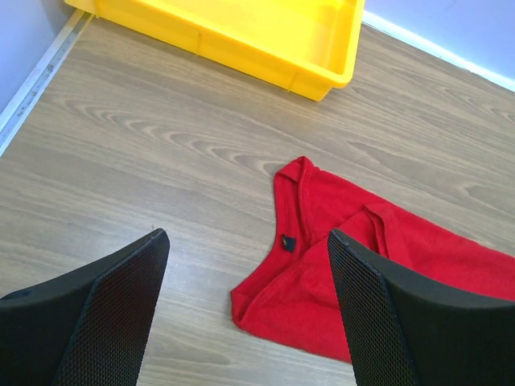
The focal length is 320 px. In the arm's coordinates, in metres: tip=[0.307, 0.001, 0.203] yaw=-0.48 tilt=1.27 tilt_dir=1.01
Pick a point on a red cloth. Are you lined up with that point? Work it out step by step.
Red cloth: pixel (285, 305)
Going straight down, the gripper lands at: (205, 281)
Error right in the picture ≈ 0.080 m
Error up in the picture ≈ -0.022 m
Picture right, in the arm's axes = (cos(yaw), sin(yaw)) = (cos(-0.48), sin(-0.48)) = (0.887, -0.462)
Picture up, in the arm's axes = (-sin(yaw), cos(yaw)) = (0.462, 0.887)
Move = error right × picture right + error up × picture up = 0.080 × (0.887, -0.462) + (-0.022) × (0.462, 0.887) = (0.061, -0.056) m
New position = tip + move = (0.307, 0.001) + (0.061, -0.056) = (0.368, -0.055) m
Distance to move = √(0.061² + (-0.056)²) = 0.083 m
Lined up (within 0.02 m)? 0.083 ≥ 0.02, so no
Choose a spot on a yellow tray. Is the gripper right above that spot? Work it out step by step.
Yellow tray: pixel (298, 44)
Going straight down, the gripper lands at: (205, 281)
Error right in the picture ≈ 0.110 m
Error up in the picture ≈ 0.338 m
Picture right, in the arm's axes = (cos(yaw), sin(yaw)) = (cos(-0.48), sin(-0.48)) = (0.887, -0.462)
Picture up, in the arm's axes = (-sin(yaw), cos(yaw)) = (0.462, 0.887)
Move = error right × picture right + error up × picture up = 0.110 × (0.887, -0.462) + 0.338 × (0.462, 0.887) = (0.254, 0.249) m
New position = tip + move = (0.307, 0.001) + (0.254, 0.249) = (0.561, 0.250) m
Distance to move = √(0.254² + 0.249²) = 0.356 m
Lined up (within 0.02 m)? 0.356 ≥ 0.02, so no
